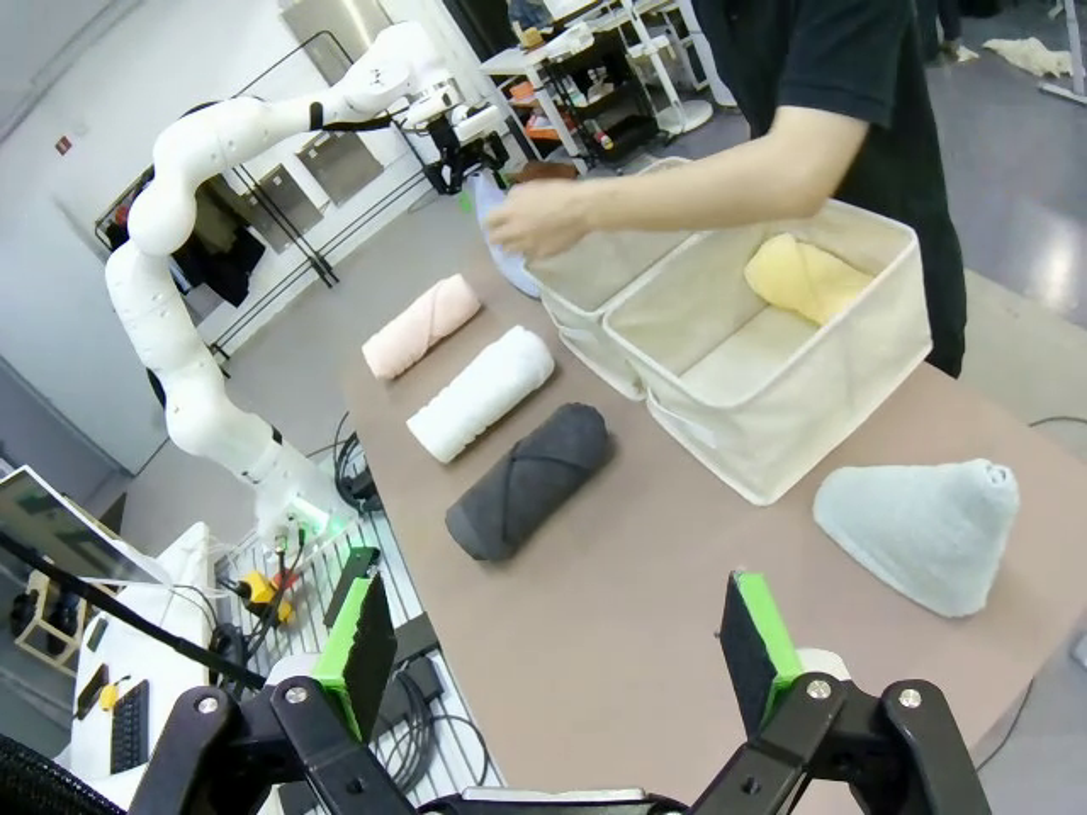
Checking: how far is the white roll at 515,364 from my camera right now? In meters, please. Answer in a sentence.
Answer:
The white roll at 515,364 has a depth from the camera of 0.800 meters.
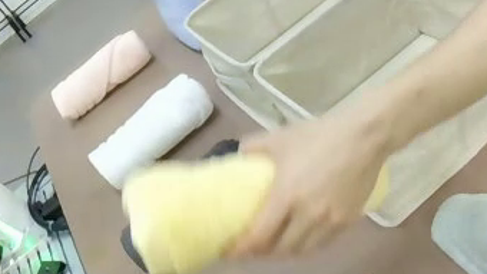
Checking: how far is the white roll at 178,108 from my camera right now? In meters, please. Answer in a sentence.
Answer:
The white roll at 178,108 has a depth from the camera of 0.799 meters.
